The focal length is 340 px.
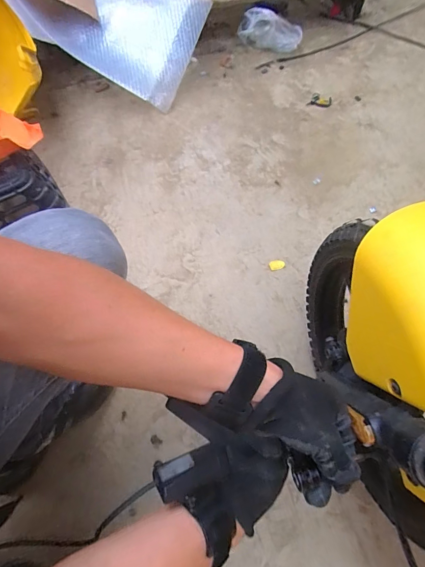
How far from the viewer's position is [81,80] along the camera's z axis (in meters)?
0.978

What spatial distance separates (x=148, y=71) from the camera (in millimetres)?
900

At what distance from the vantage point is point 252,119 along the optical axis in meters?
0.910

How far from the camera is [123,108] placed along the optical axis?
937 millimetres

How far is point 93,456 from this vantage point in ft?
1.917

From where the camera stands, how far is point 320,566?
1.710 ft

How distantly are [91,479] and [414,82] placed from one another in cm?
123.4

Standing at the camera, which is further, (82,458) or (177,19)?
(177,19)

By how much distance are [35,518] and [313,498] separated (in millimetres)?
469

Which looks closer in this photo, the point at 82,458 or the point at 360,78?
the point at 82,458

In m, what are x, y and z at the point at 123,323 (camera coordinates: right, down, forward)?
(-0.060, 0.027, 0.231)

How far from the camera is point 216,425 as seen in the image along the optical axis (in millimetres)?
314

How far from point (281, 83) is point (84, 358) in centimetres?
99.9

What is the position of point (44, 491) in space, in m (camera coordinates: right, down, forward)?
(-0.277, 0.343, 0.561)

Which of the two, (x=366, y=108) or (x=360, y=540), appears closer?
(x=360, y=540)

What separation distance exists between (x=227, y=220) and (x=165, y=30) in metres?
0.559

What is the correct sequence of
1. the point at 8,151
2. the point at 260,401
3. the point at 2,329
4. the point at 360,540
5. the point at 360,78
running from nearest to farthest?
the point at 2,329 → the point at 260,401 → the point at 360,540 → the point at 8,151 → the point at 360,78

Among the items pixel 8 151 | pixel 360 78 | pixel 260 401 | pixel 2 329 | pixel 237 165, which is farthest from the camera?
pixel 360 78

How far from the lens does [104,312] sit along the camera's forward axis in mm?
223

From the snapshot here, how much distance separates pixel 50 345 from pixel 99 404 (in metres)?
0.437

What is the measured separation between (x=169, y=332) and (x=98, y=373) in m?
0.056

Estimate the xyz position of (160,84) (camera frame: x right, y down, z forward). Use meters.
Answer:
(-0.139, -0.526, 0.909)

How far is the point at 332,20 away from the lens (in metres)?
1.065
